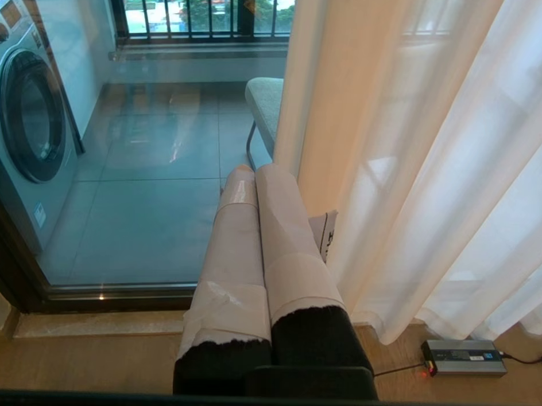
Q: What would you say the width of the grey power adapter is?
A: About 10.6 cm
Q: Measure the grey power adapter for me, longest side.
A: About 24.1 cm
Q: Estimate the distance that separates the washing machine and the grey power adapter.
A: About 145.7 cm
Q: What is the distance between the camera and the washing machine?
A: About 79.0 cm
